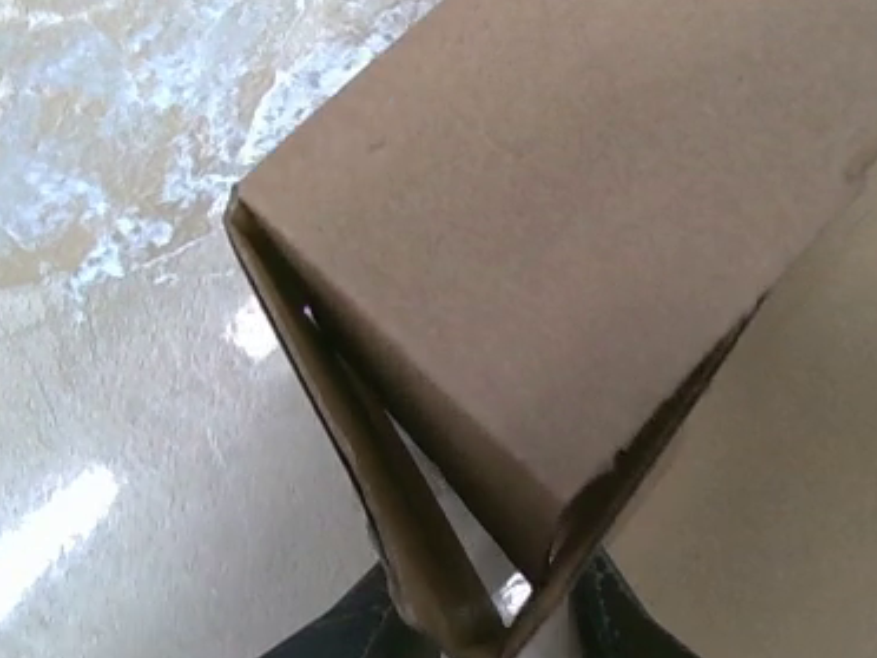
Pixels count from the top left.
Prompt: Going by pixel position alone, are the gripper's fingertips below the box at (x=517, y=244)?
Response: Yes.

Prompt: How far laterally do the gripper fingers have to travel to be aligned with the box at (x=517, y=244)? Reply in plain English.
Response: The side offset from the fingertips to the box at (x=517, y=244) works out to 0.4 centimetres right.

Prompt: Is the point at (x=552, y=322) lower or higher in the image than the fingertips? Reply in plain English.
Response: The point at (x=552, y=322) is higher in the image.

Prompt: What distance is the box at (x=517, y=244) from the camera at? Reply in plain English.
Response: The distance between the lens and the box at (x=517, y=244) is 8.8 centimetres.

